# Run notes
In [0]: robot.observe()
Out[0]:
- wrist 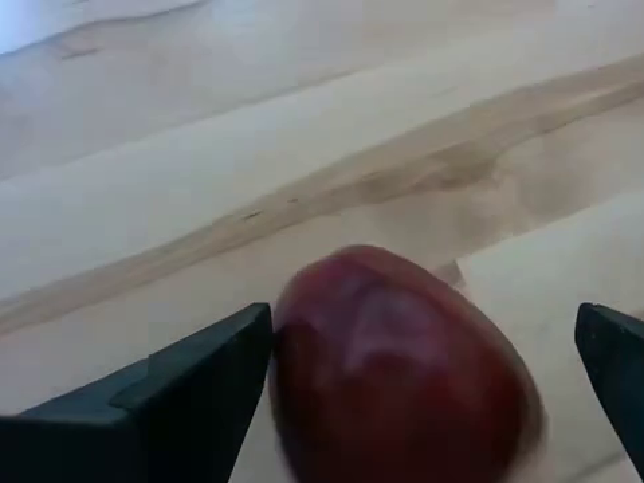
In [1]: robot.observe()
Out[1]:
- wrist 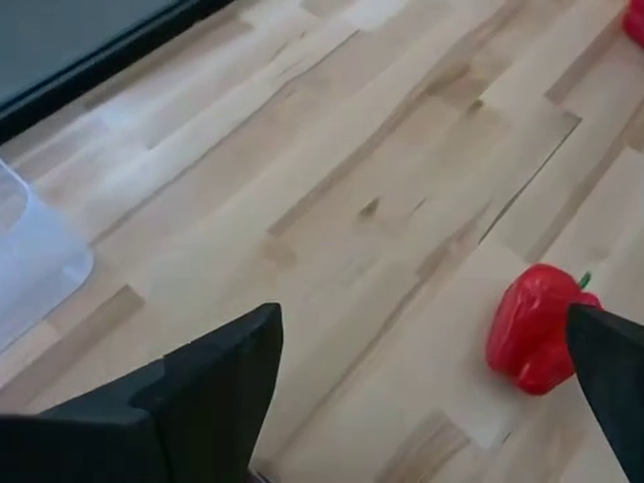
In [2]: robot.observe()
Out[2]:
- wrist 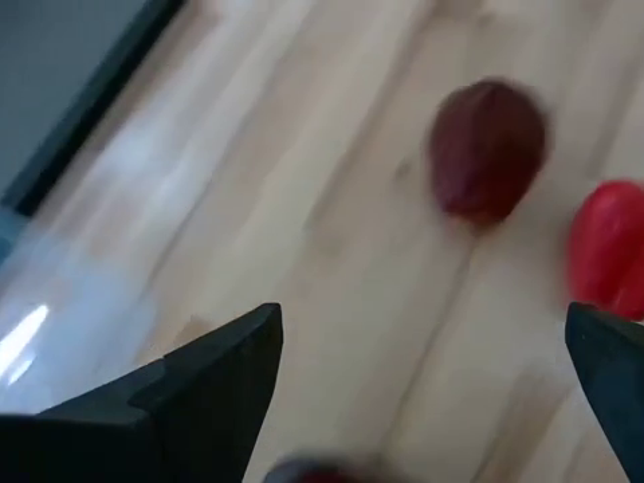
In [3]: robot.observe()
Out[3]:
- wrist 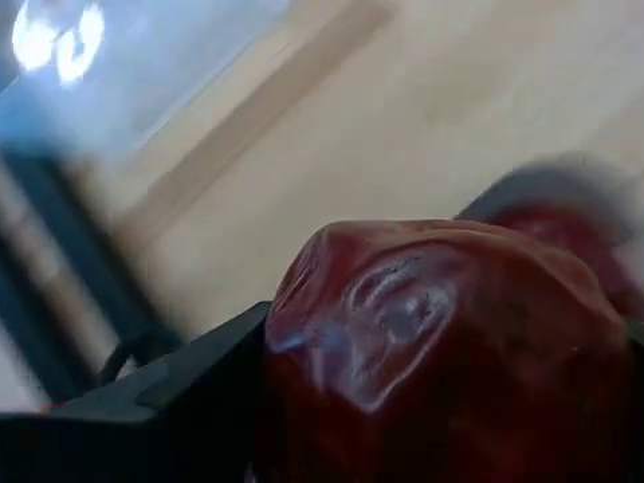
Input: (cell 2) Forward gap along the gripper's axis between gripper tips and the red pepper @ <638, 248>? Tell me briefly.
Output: About 0.113 metres.
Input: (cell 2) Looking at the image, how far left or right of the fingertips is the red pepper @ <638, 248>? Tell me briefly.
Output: 0.119 metres to the right or so.
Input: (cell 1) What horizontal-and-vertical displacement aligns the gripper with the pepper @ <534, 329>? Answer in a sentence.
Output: Slide 0.076 metres to the right and 0.077 metres down.
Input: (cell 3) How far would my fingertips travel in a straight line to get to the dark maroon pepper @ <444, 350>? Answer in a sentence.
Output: It's 0.043 metres.
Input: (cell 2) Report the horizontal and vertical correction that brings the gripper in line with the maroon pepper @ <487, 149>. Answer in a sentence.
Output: The move is 0.045 metres to the right and 0.023 metres up.
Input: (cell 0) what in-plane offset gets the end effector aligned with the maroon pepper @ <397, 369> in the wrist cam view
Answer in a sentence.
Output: Correction is 0.008 metres to the left and 0.008 metres down.
